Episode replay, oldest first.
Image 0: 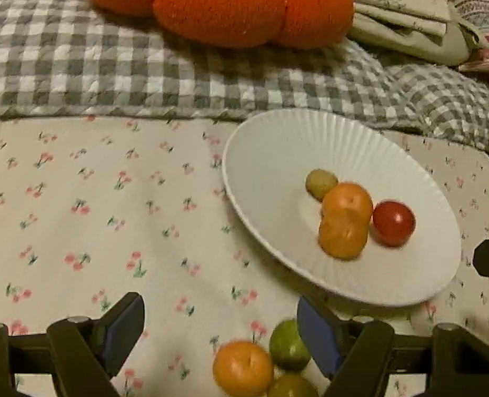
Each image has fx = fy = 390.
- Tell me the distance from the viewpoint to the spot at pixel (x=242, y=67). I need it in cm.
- 39.7 cm
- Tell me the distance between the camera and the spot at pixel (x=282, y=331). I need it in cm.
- 22.5 cm
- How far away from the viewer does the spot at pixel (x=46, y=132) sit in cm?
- 31.8 cm
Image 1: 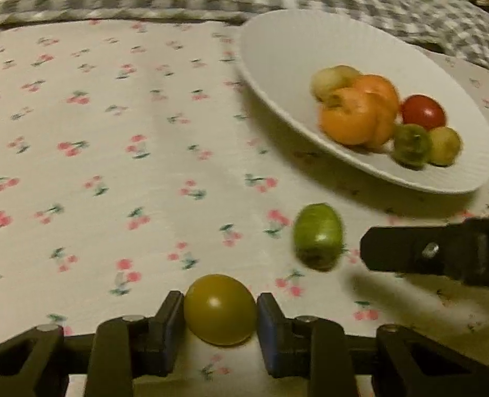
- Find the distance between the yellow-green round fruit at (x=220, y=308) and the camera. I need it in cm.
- 14.7 cm
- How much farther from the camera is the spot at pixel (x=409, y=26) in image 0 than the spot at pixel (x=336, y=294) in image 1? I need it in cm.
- 35.3 cm
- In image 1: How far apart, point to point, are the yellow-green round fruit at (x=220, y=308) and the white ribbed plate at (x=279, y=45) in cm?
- 21.6 cm
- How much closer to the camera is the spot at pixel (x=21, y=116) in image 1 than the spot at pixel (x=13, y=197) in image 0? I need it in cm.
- 4.0 cm
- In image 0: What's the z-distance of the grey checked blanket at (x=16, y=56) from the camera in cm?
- 30.8 cm
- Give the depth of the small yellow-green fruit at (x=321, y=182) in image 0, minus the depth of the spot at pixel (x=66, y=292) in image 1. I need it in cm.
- 16.4 cm
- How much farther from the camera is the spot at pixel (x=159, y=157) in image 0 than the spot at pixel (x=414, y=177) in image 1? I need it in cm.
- 10.8 cm
